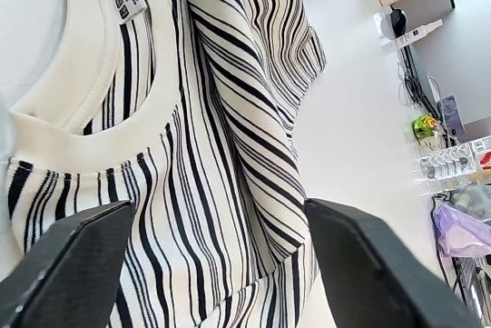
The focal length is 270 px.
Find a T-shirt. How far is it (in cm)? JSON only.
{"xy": [162, 112], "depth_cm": 15.3}
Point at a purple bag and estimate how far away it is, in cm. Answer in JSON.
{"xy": [465, 236], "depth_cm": 56.9}
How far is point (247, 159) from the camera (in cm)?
18.7
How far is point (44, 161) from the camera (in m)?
0.107
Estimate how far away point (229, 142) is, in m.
0.185
